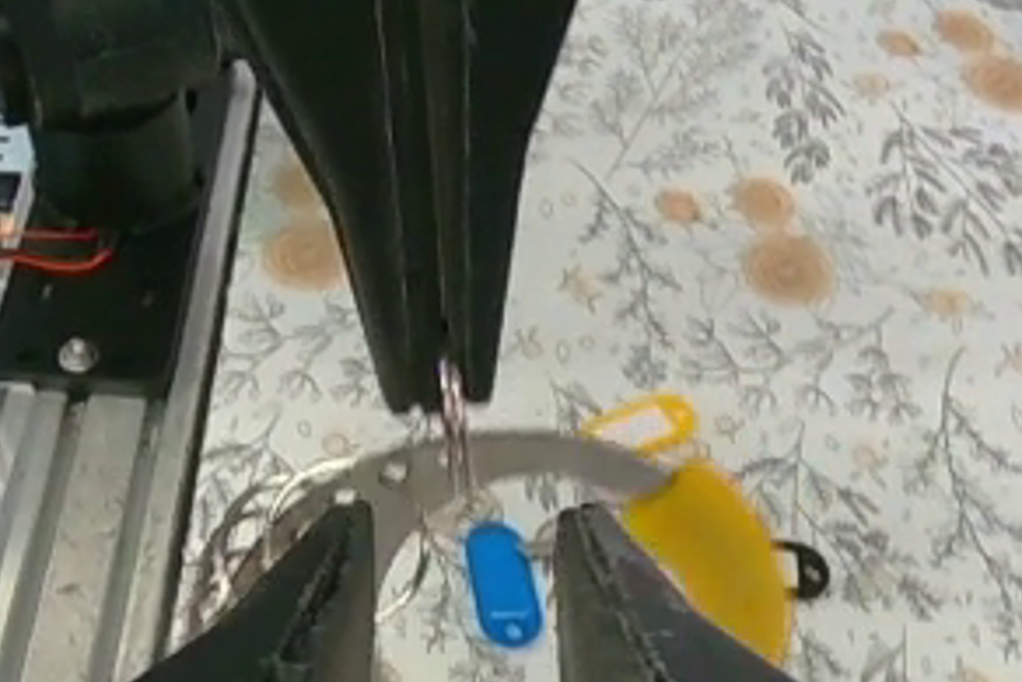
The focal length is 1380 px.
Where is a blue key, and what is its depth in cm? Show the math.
Pixel: (498, 557)
Edge pixels: (489, 521), (517, 648)
Apparent size = √((517 − 489)² + (648 − 521)²) = 130 px
Physical size ≈ 4.7 cm
Distance from the camera = focal length × physical size / apparent size = 1380 × 4.7 / 130 = 49.9 cm
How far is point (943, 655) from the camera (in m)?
0.477
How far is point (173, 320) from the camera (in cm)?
53.5
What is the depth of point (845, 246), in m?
0.595
